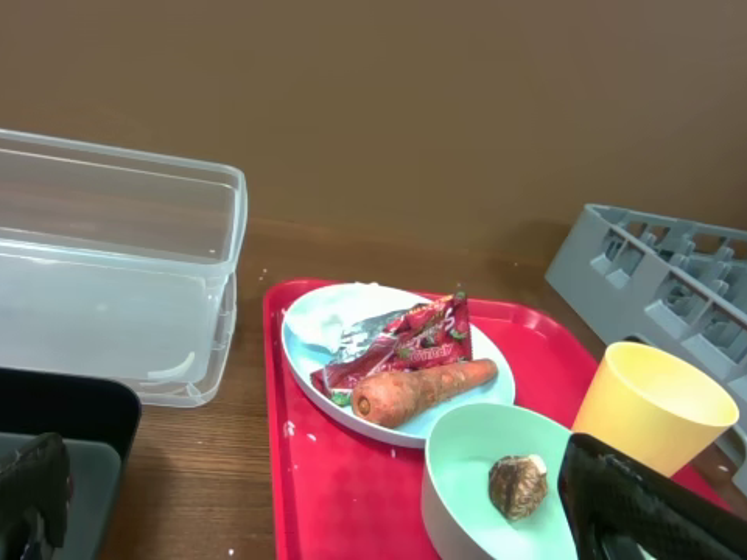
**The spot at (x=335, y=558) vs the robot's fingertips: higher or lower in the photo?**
lower

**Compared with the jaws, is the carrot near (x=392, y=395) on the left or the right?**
right

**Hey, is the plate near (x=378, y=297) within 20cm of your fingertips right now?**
no

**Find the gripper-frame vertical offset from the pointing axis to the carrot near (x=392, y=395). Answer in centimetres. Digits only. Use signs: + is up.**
-13.3

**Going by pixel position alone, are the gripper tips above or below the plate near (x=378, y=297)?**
below

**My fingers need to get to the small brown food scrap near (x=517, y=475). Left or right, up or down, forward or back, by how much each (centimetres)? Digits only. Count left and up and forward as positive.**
[-11.4, -15.6, 14.1]

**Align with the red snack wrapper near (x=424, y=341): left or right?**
right

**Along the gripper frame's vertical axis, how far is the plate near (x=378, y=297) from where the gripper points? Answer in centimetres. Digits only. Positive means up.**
-14.2

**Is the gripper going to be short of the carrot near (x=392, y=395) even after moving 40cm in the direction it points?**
no

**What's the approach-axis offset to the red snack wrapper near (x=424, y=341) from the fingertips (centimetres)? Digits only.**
24.8

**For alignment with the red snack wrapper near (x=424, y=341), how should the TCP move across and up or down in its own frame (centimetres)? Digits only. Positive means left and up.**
[-7.7, -13.4]

